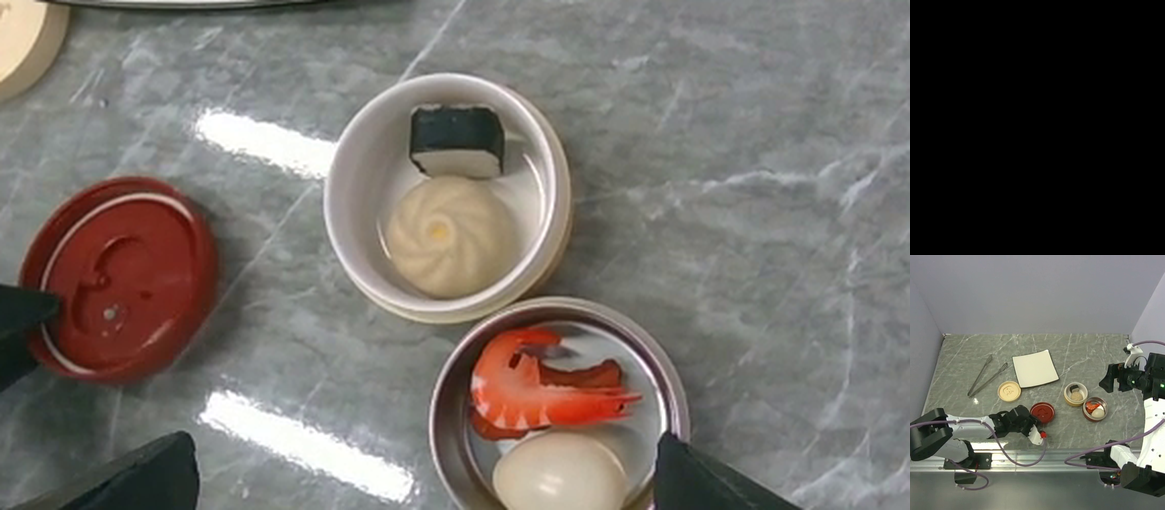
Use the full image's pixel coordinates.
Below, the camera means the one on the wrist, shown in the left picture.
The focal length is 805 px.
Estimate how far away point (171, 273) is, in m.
0.43
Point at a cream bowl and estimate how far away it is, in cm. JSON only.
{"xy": [540, 260], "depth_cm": 35.6}
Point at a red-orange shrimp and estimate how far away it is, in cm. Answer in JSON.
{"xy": [513, 393], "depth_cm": 36.1}
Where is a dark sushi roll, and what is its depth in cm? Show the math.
Position in the image: (455, 135)
Edge pixels: (410, 142), (503, 142)
Apparent span = 503 - 410 = 93 px
Real span ≈ 4.3 cm
Distance = focal length * real span / apparent span = 805 * 4.3 / 93 = 37.2 cm
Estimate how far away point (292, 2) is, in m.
0.43
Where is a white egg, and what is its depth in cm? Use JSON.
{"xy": [557, 485], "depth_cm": 35.8}
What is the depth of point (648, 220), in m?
0.39
